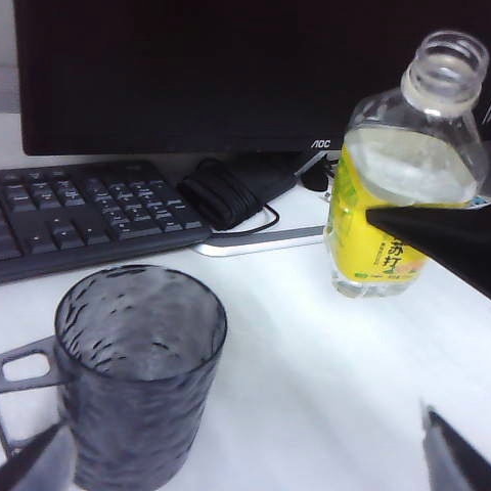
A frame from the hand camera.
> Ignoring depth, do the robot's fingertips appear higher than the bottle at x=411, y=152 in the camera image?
No.
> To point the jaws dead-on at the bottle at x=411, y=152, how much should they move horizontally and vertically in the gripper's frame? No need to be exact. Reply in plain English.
Slide 0.06m to the right and 0.01m up.
